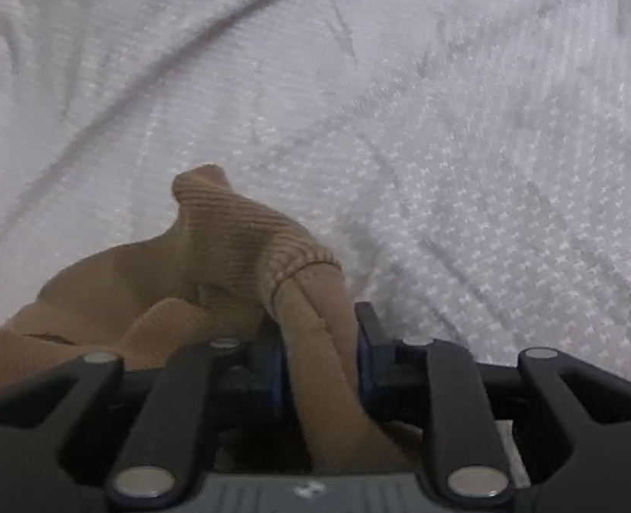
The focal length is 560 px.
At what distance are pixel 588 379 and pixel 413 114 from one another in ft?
0.58

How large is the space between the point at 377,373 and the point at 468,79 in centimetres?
18.1

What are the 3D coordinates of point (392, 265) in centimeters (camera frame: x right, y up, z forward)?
(2.7, -0.3, 20.1)

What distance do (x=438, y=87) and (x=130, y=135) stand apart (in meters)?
0.19

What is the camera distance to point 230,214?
0.435 feet

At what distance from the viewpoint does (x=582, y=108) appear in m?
0.20

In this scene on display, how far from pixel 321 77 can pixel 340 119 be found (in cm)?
3.9

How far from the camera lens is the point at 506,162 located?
20.5 centimetres

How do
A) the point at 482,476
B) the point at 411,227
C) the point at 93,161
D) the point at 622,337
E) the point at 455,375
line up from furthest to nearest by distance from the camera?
the point at 93,161 > the point at 411,227 > the point at 622,337 > the point at 455,375 > the point at 482,476

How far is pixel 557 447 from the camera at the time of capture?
0.07 m

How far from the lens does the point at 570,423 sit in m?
0.07

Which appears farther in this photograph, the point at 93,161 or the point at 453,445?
the point at 93,161

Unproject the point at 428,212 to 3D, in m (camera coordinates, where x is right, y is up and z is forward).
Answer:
(0.042, 0.016, 0.208)

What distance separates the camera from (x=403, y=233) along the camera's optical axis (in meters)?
0.21

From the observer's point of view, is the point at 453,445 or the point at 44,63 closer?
the point at 453,445

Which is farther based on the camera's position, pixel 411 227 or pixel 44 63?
pixel 44 63

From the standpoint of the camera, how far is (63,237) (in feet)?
0.98

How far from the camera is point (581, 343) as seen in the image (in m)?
0.15

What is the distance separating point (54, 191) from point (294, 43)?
0.18m

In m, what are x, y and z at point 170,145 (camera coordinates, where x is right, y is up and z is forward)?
(-0.081, 0.061, 0.306)

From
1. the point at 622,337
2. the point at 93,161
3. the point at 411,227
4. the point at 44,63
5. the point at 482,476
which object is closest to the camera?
the point at 482,476

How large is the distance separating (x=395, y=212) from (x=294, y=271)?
10.2cm

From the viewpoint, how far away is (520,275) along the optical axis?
0.576ft
